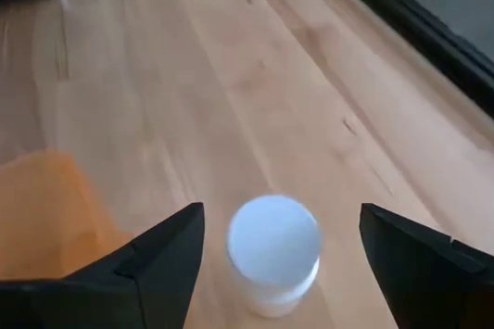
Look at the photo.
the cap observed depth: 4 inches
